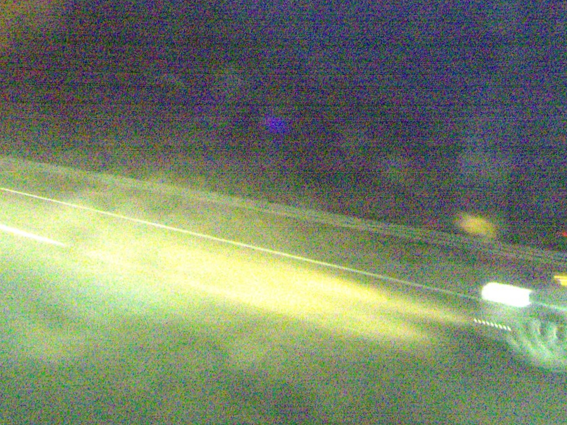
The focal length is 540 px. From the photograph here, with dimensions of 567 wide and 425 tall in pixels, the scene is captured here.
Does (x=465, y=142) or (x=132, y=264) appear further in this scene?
(x=465, y=142)

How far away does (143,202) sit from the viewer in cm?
2016

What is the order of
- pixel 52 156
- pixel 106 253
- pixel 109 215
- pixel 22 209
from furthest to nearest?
pixel 52 156, pixel 109 215, pixel 22 209, pixel 106 253

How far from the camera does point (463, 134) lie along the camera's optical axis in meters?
14.0

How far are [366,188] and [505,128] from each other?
1102 centimetres

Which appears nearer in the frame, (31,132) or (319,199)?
(319,199)

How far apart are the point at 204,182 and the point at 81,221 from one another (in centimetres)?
1233

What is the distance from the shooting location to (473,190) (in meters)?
14.1

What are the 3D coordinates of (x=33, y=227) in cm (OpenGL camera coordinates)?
(-471, -27, -1105)

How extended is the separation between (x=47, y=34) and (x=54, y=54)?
1.64 m

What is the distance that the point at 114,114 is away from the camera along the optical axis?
61503 mm

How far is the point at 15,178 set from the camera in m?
25.2

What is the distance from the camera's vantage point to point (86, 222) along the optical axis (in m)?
13.1

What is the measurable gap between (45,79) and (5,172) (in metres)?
26.5

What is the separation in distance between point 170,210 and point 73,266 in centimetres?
1130

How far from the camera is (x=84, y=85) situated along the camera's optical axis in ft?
192

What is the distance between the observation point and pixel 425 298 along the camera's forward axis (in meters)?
8.53

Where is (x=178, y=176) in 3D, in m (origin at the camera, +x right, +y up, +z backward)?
(-4.85, 1.63, -26.33)

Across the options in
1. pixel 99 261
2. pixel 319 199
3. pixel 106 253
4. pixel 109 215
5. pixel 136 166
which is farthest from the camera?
pixel 136 166

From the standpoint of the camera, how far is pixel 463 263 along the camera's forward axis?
12.7 metres

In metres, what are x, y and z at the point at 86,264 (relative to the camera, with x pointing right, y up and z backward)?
(-2.77, -0.70, -8.18)

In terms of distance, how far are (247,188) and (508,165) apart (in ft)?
40.7

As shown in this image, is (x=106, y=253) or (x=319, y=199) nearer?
(x=106, y=253)
